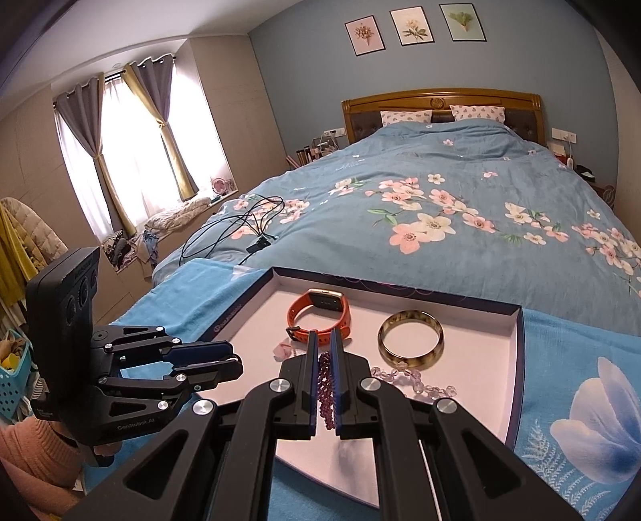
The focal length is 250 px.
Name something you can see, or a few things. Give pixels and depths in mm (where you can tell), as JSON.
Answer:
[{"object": "purple bead bracelet", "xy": [326, 385]}, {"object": "mottled bangle", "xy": [411, 341]}, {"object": "shallow box lid", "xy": [517, 345], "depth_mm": 145}, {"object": "clear bead bracelet", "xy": [417, 381]}, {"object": "orange watch", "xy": [321, 311], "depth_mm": 270}]

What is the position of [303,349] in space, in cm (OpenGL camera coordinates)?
(-1.7, -8.7, -23.0)

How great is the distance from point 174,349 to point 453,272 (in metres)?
0.392

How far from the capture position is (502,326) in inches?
6.95

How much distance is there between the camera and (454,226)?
45.9 centimetres

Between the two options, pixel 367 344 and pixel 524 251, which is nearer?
pixel 367 344

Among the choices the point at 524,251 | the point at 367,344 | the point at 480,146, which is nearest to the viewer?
the point at 367,344

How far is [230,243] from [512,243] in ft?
2.567

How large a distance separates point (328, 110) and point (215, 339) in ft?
8.262

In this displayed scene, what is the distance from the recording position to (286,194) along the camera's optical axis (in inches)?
42.12

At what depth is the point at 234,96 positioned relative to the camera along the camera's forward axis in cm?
206.1

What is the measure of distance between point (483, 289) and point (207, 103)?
2.596m

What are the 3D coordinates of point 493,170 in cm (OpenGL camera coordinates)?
(71.3, 38.8, -79.1)

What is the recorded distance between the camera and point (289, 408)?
67 mm

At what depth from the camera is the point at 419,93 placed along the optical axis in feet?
5.136

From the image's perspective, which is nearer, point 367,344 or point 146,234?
point 367,344

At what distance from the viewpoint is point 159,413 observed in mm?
98

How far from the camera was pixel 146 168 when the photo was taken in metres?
1.844
